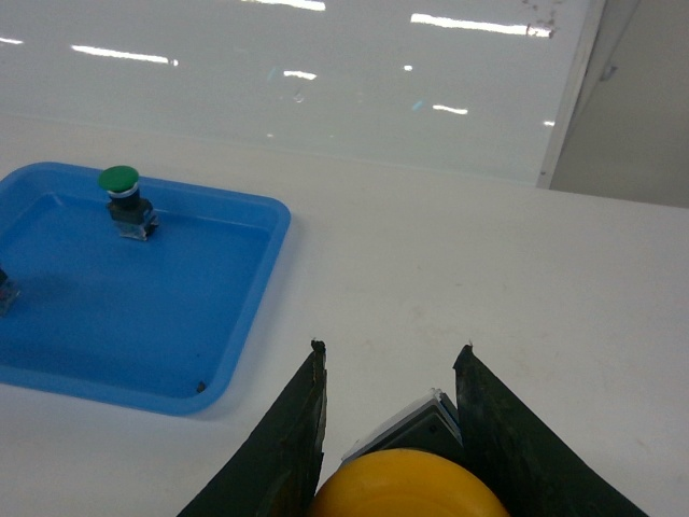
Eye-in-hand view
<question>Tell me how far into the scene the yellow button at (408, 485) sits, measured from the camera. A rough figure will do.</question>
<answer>7 cm</answer>
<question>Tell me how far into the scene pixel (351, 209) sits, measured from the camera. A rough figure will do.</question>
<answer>54 cm</answer>
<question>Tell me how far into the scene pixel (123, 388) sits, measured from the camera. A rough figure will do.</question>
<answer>33 cm</answer>
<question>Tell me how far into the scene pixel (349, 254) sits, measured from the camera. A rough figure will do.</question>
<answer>49 cm</answer>
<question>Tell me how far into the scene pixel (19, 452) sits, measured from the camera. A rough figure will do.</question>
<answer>33 cm</answer>
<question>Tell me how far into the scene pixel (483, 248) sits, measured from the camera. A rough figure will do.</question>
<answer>52 cm</answer>
